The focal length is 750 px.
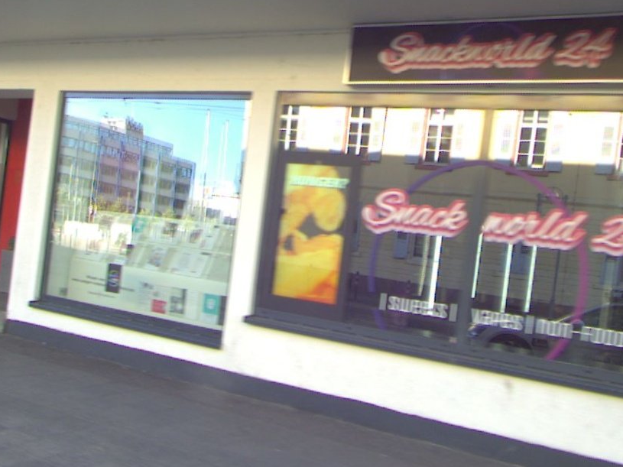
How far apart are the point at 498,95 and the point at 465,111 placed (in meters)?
0.29

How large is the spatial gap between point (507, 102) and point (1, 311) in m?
6.09

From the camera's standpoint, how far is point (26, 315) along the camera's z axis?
8.47 m

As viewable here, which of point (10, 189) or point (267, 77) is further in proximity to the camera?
point (10, 189)

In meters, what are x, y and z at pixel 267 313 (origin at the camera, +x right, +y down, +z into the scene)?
(-0.42, 0.72, 6.99)

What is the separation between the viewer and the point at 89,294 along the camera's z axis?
28.5 ft

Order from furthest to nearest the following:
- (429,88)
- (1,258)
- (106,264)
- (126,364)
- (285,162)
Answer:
(1,258)
(106,264)
(126,364)
(285,162)
(429,88)

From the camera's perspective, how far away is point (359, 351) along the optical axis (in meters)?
6.53

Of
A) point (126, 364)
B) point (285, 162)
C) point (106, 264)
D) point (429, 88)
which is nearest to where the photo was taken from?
point (429, 88)

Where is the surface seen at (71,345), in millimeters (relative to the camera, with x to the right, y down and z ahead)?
(-2632, 1182, 8068)

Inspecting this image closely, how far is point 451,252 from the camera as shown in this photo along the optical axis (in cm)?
918

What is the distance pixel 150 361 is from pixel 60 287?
1882 millimetres

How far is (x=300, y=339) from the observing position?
268 inches

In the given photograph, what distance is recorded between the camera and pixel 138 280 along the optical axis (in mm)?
8319

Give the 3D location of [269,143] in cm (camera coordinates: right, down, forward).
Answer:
(-41, -81, 712)

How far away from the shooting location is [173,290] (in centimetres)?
807

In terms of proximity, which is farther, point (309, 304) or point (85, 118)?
point (85, 118)

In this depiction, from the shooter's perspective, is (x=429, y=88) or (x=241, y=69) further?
(x=241, y=69)

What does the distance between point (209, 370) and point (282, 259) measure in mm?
1253

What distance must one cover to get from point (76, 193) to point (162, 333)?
239 cm

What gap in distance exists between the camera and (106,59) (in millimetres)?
8183

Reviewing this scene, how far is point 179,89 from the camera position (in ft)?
25.1

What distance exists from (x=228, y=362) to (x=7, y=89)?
441cm
